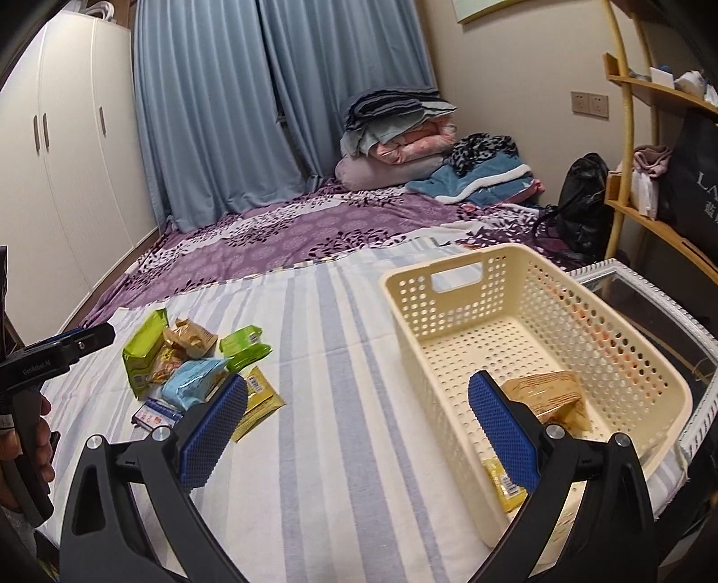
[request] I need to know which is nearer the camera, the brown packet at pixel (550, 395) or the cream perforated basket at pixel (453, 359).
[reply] The brown packet
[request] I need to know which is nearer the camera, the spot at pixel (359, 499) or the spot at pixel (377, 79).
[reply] The spot at pixel (359, 499)
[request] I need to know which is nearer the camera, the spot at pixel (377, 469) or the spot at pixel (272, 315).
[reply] The spot at pixel (377, 469)
